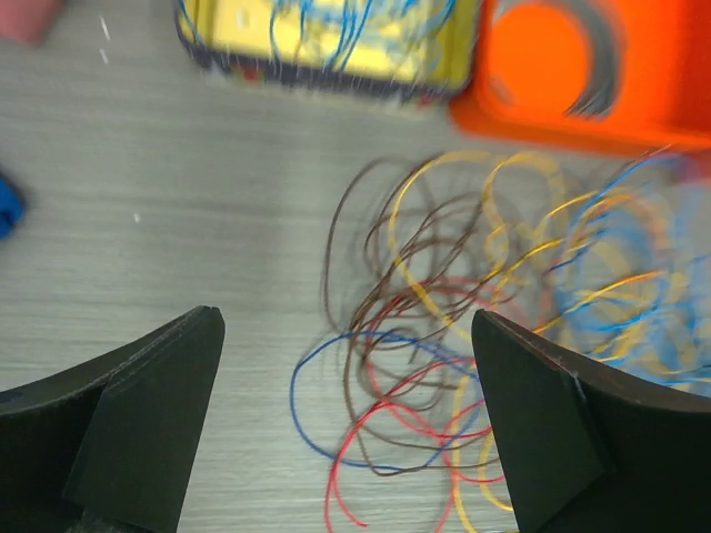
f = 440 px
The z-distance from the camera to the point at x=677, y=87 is 0.333 m.
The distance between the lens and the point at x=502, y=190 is 0.320 m.
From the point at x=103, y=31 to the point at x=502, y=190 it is 0.286 m.
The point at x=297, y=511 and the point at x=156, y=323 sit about 0.163 m from each other.
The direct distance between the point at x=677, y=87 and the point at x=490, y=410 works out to 0.341 m.
